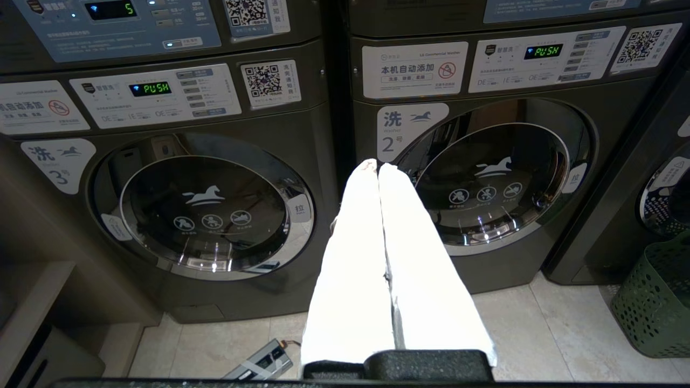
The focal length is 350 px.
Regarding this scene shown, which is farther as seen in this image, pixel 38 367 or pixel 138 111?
pixel 38 367

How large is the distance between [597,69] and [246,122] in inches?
27.94

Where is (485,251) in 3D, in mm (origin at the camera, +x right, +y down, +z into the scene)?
(447, 170, 1111)

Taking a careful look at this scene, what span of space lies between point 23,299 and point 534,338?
5.004 feet

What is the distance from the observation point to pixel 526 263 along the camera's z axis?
3.975 feet

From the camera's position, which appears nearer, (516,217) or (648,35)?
(648,35)

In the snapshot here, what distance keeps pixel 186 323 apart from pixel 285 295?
40.8cm

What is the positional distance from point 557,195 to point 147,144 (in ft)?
3.377

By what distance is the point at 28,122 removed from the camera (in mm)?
670

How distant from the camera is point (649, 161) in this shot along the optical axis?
2.906 ft

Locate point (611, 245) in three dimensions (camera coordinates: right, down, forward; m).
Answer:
(0.869, 0.155, 1.135)

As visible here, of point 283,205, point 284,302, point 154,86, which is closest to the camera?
point 154,86

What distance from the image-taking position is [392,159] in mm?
804

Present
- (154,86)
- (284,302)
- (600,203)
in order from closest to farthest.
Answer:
(154,86)
(600,203)
(284,302)

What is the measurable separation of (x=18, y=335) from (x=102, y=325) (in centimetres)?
42.7

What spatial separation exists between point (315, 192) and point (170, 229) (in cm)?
40.7

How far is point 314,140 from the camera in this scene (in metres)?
0.779

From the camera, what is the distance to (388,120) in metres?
0.743

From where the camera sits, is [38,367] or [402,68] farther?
[38,367]

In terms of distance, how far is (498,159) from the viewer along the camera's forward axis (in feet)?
2.833

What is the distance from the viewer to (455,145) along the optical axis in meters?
0.814

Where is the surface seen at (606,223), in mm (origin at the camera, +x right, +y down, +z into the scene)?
(800, 80, 1065)

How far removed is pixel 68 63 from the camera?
596mm
